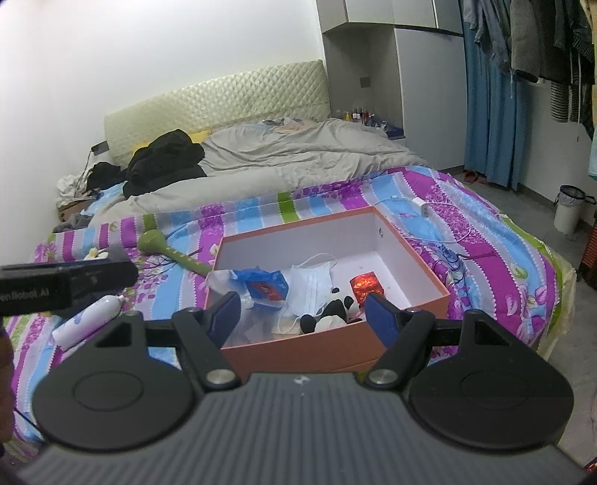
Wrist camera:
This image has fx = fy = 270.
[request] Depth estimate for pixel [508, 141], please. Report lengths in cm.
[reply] Pixel [508, 141] sits about 167.8 centimeters away.
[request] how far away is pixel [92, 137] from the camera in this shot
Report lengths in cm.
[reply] Its depth is about 172.4 centimeters.
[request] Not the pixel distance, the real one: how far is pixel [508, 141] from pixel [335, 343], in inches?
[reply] Around 88.6 inches, point to point.
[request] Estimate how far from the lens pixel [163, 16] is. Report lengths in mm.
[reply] Pixel [163, 16] sits about 1496 millimeters away.
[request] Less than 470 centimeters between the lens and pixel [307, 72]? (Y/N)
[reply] Y
